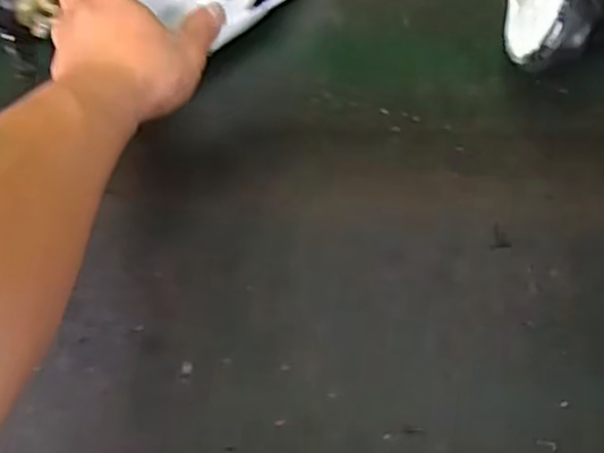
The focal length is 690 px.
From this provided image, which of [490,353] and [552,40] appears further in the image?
[552,40]

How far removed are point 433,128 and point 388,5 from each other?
0.532 ft

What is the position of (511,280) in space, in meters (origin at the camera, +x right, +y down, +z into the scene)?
(0.128, 0.033, 0.406)

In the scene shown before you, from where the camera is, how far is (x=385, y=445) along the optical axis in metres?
0.347

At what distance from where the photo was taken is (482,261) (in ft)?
1.364

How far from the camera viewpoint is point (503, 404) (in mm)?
356

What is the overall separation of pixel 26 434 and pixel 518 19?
0.447m

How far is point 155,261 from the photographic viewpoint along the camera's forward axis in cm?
43.1

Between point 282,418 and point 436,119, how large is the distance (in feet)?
0.830

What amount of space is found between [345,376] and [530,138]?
0.232 m

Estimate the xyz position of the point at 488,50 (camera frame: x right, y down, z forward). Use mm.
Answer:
(151, -140, 543)

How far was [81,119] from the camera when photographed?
1.127ft

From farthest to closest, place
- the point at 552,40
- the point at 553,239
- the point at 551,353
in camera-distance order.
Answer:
the point at 552,40, the point at 553,239, the point at 551,353

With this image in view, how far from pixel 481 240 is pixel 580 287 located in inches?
2.64

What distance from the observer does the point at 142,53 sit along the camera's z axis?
412 mm

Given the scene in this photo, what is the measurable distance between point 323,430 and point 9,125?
20.7cm

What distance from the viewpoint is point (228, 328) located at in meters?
0.399

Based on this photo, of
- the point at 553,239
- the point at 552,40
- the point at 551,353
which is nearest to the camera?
the point at 551,353

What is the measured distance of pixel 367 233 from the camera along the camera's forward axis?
0.431 metres

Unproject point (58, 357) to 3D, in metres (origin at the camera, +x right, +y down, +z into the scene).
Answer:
(-0.133, 0.073, 0.395)

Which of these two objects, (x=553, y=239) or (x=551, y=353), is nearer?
(x=551, y=353)

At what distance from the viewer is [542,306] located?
39.3 cm
